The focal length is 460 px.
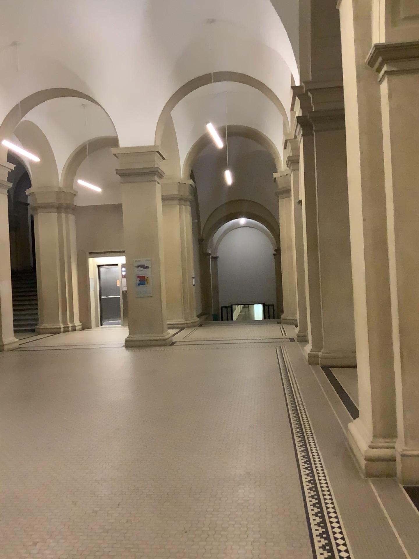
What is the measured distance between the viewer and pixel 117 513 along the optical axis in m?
3.12

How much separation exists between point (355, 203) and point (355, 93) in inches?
34.2

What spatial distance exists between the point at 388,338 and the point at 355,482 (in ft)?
3.59

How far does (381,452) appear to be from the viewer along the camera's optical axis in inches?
139

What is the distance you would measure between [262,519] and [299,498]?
378 millimetres

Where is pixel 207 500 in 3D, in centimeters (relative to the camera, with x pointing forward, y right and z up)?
(323, -1, -158)

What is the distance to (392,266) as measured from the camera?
11.5 ft

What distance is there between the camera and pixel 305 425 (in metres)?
4.57

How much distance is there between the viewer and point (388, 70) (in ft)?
11.3

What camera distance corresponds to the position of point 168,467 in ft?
12.5

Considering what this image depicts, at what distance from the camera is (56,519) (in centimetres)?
306

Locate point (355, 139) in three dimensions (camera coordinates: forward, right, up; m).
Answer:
(3.69, 1.17, 1.06)

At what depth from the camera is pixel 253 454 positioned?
399 centimetres

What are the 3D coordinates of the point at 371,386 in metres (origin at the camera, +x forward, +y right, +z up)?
(3.63, 1.27, -0.89)

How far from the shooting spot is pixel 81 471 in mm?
3795
